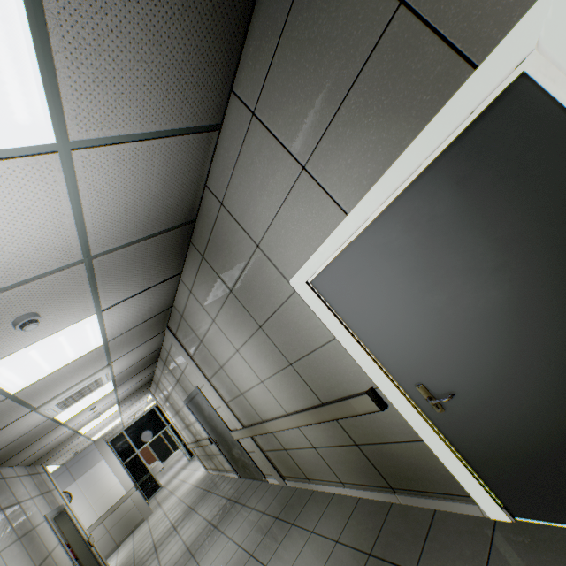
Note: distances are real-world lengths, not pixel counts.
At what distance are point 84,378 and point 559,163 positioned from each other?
212 inches

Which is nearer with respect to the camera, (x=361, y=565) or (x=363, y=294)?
(x=363, y=294)

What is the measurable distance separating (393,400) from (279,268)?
51.8 inches

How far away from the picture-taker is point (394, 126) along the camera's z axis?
131cm

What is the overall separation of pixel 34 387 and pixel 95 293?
5.79 ft

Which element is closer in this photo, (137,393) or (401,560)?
(401,560)

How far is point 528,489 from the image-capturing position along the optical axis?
1.69 metres

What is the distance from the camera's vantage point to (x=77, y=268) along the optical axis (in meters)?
2.15

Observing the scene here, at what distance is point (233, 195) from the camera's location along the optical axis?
227cm

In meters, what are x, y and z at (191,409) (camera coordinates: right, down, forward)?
(-2.15, 2.97, 6.66)

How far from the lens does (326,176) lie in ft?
5.42

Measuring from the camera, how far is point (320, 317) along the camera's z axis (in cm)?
220

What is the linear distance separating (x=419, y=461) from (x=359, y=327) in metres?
1.24

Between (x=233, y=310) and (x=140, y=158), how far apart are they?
1803 mm

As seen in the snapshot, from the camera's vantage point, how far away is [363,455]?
8.94 feet

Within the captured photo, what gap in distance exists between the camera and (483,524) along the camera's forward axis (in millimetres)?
1981

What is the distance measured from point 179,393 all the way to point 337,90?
7.02 m

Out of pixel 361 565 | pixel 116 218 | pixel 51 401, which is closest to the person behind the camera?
pixel 116 218

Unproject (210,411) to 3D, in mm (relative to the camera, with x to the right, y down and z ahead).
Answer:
(-1433, 2558, 5625)

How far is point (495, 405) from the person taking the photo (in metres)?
1.59

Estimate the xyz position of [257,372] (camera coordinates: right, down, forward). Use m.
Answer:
(-0.31, 1.09, 3.45)

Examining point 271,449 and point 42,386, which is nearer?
point 42,386

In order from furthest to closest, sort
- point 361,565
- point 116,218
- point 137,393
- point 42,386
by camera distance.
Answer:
point 137,393 → point 42,386 → point 361,565 → point 116,218
